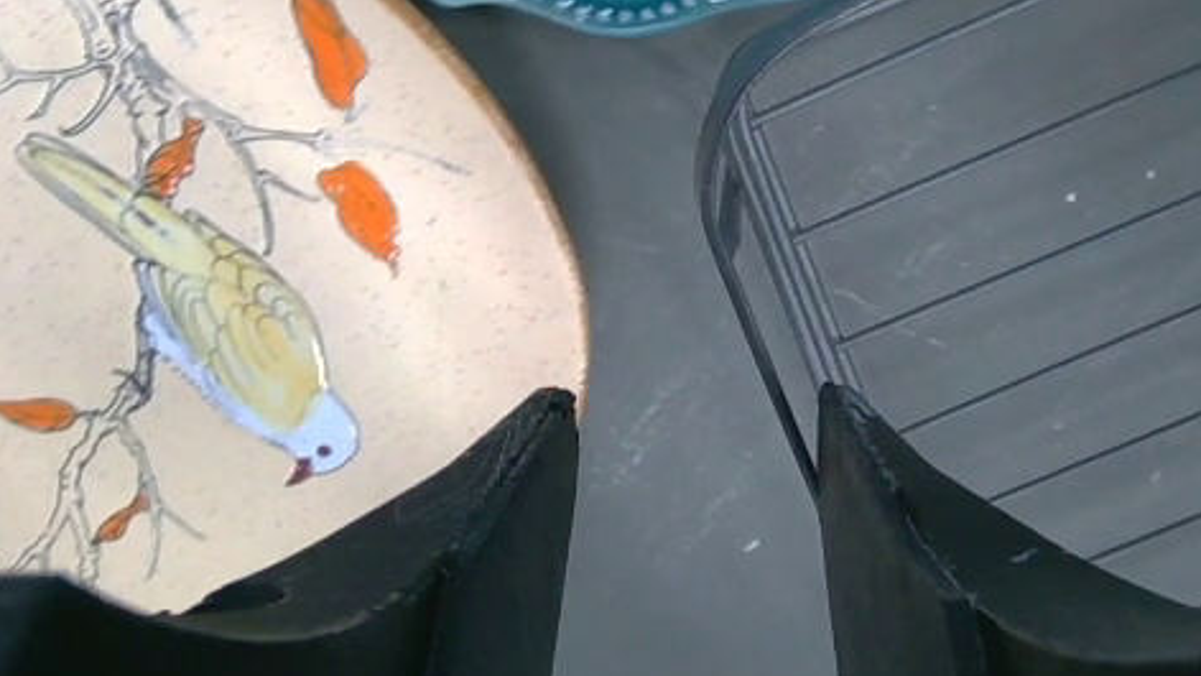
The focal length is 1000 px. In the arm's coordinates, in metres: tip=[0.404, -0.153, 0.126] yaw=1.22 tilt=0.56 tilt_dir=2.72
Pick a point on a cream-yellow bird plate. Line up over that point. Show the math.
Cream-yellow bird plate: pixel (215, 258)
Where the gripper would land: (676, 229)
Error right in the image ≈ -0.110 m
Error up in the image ≈ -0.001 m
Image right, in the arm's axes = (cos(yaw), sin(yaw)) = (cos(1.22), sin(1.22)) = (0.344, 0.939)
Image up, in the arm's axes = (-sin(yaw), cos(yaw)) = (-0.939, 0.344)
Move = error right · image right + error up · image up = -0.110 · (0.344, 0.939) + (-0.001) · (-0.939, 0.344) = (-0.037, -0.104) m
Goal = tip + move = (0.404, -0.153) + (-0.037, -0.104) = (0.367, -0.257) m
Length of the move = √((-0.037)² + (-0.104)²) = 0.110 m
Lined up before the move (within 0.02 m)? 0.110 ≥ 0.02, so no
